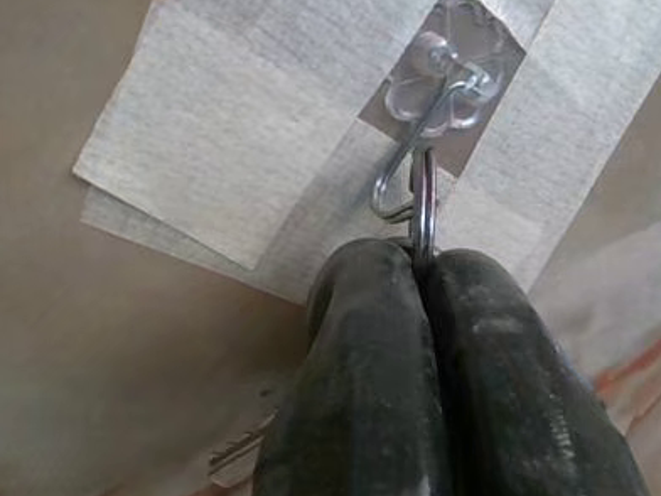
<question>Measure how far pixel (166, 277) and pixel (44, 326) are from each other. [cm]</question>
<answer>Looks like 1.7 centimeters.</answer>
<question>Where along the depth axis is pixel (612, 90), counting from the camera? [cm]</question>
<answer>Around 11.5 centimeters.</answer>
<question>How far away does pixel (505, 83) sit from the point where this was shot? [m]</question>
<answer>It's about 0.105 meters away.</answer>
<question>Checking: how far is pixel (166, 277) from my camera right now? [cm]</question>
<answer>It's about 9.6 centimeters away.</answer>
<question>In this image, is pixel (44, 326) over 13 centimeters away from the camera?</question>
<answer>Nope</answer>
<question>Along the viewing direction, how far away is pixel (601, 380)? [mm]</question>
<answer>Its depth is about 160 millimeters.</answer>
